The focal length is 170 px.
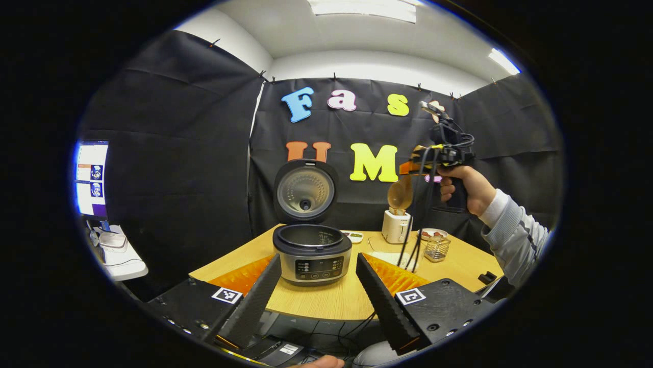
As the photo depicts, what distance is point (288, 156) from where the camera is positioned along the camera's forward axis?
1080mm

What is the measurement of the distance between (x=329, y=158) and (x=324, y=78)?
807 millimetres

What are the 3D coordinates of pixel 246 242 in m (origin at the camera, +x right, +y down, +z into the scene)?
(-0.592, 0.480, 1.056)

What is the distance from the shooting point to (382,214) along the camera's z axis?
1.027 meters

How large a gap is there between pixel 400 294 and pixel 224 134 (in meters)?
1.126

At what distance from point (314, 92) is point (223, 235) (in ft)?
4.429

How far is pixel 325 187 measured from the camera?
0.548m

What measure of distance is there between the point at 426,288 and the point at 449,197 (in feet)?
0.957

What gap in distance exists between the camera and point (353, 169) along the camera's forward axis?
1.044 m

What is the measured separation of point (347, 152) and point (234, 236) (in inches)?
40.35

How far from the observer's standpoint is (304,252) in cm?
34.4

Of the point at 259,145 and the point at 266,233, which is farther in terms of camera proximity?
the point at 259,145

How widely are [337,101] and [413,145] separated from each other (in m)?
0.665

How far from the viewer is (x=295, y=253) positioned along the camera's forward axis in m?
0.336

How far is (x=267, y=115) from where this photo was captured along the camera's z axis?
1085 mm

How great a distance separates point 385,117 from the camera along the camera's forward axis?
3.388 ft

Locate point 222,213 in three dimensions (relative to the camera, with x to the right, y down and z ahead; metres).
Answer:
(-0.662, 0.206, 0.887)

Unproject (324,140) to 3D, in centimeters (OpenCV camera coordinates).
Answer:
(-0.9, -34.5, 106.9)

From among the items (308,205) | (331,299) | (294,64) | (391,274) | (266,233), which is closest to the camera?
(391,274)

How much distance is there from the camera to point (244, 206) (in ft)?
3.438

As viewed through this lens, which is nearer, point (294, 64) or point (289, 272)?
point (289, 272)

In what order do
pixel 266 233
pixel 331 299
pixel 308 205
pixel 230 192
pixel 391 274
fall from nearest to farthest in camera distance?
pixel 391 274 → pixel 331 299 → pixel 308 205 → pixel 266 233 → pixel 230 192

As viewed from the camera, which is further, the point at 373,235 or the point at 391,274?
the point at 373,235
